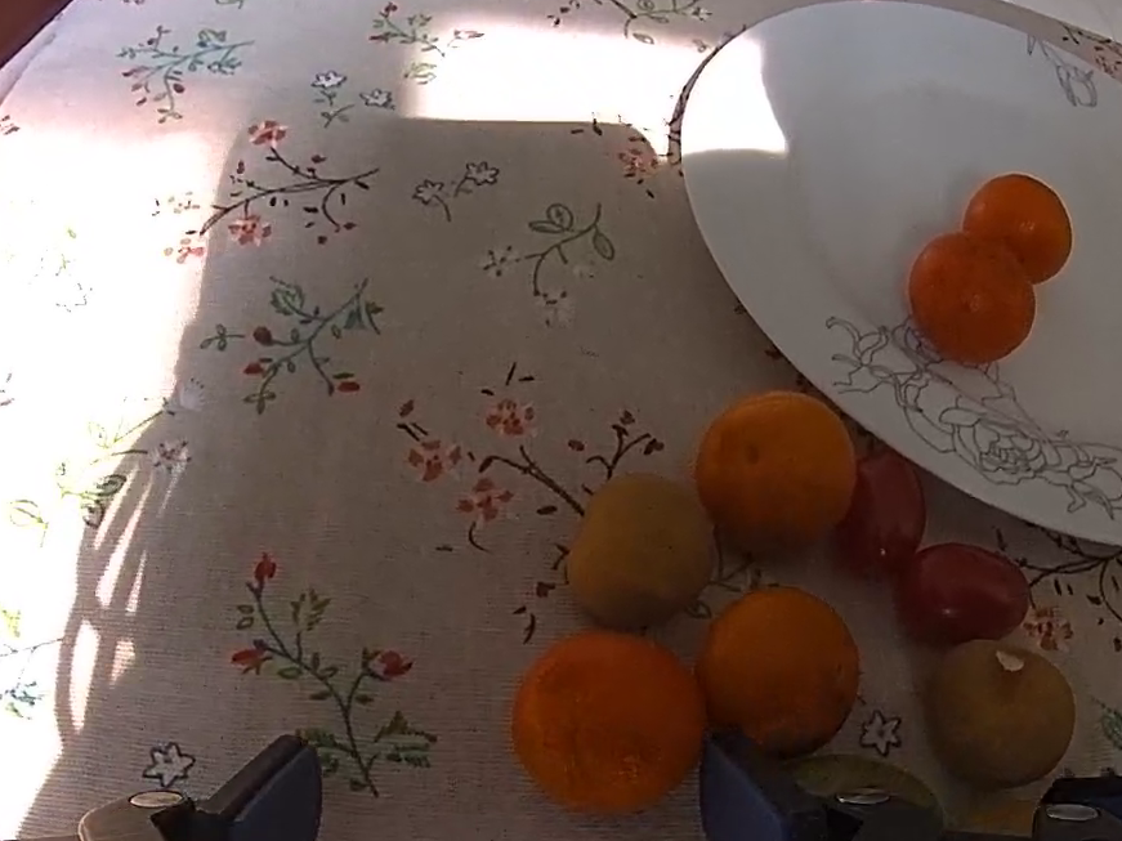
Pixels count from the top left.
Which border of the image, right or left, is farther from the floral cloth at <241, 374>?
right
If we cropped this photo down to only its right half, would the part of the floral cloth at <241, 374> still be in it?
no
